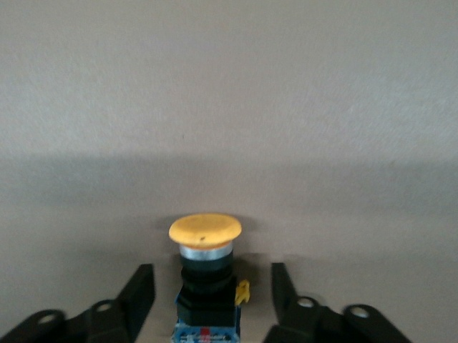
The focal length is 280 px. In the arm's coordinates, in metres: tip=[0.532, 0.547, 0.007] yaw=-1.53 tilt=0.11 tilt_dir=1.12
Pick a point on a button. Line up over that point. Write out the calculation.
Button: pixel (205, 265)
Going straight down, the gripper lands at: (212, 273)
Gap right in the image ≈ 0.000 m
Gap up in the image ≈ 0.014 m
Image right, in the arm's axes = (cos(yaw), sin(yaw)) = (cos(-1.53), sin(-1.53)) = (0.041, -0.999)
Image up, in the arm's axes = (-sin(yaw), cos(yaw)) = (0.999, 0.041)
Move = gap right × image right + gap up × image up = 0.000 × (0.041, -0.999) + 0.014 × (0.999, 0.041) = (0.014, 0.001) m
New position = tip + move = (0.532, 0.547) + (0.014, 0.001) = (0.546, 0.548) m
Distance to move = √(0.014² + 0.001²) = 0.014 m
Lined up to begin with (within 0.02 m)? 0.014 < 0.02, so yes
